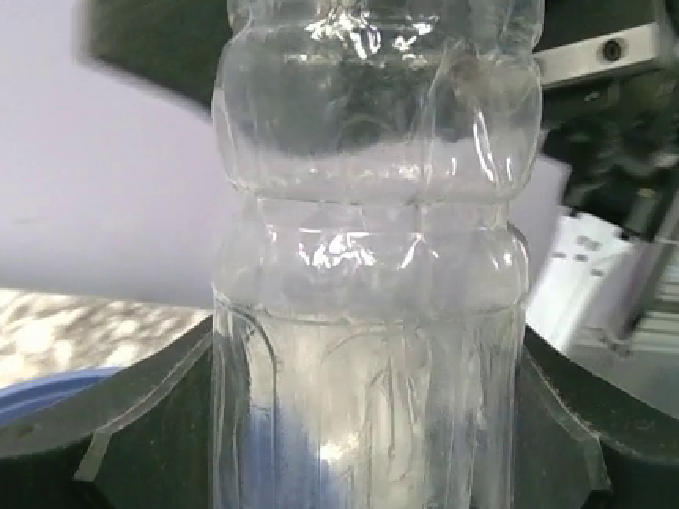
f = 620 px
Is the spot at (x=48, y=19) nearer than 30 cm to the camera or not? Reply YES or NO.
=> NO
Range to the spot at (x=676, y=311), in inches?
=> approx. 35.4 in
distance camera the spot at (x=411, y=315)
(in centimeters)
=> approx. 10.3 cm
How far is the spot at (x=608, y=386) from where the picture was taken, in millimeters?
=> approx. 90 mm
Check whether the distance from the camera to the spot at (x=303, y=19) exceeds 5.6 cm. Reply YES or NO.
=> YES
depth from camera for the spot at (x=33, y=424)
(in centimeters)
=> approx. 8.4 cm
